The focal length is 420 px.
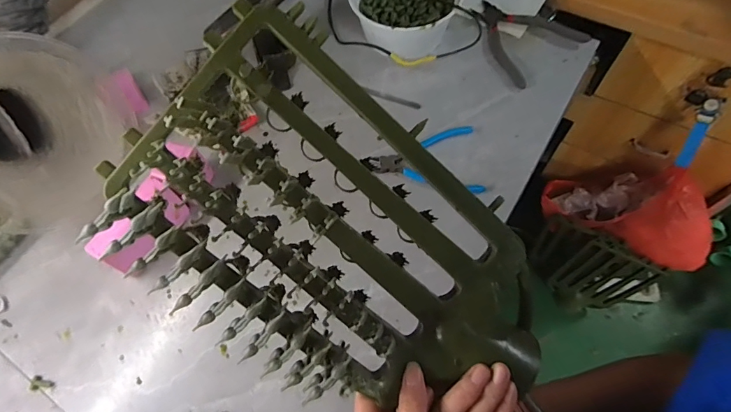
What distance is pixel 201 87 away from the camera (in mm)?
281

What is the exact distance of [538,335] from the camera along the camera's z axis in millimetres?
1241

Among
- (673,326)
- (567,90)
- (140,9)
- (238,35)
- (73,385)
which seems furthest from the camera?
(673,326)

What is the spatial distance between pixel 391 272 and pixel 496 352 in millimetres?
105

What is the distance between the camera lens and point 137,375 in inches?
17.96

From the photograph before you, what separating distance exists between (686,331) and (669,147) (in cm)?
58.1

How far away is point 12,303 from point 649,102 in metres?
1.043

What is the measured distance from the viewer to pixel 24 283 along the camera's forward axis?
51.3cm

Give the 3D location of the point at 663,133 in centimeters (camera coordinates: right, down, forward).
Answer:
(57.4, -13.8, 82.1)

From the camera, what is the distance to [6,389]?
0.454m

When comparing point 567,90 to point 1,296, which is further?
point 567,90

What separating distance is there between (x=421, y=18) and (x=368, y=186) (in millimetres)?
447

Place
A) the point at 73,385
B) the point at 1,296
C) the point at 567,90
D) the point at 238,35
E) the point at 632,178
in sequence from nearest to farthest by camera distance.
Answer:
the point at 238,35 → the point at 73,385 → the point at 1,296 → the point at 567,90 → the point at 632,178

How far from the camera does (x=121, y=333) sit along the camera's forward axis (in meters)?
0.481

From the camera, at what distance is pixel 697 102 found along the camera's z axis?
27.52 inches

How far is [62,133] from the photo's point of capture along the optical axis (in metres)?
0.563

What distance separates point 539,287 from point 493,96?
800 millimetres

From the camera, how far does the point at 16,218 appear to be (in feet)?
1.610

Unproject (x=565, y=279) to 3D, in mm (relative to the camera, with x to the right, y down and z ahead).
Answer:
(546, 200, 1150)

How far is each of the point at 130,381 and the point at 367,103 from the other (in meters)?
0.405

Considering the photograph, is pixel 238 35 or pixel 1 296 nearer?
pixel 238 35

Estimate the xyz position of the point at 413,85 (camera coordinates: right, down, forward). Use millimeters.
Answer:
(71, -178, 623)

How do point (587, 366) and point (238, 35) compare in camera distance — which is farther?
point (587, 366)
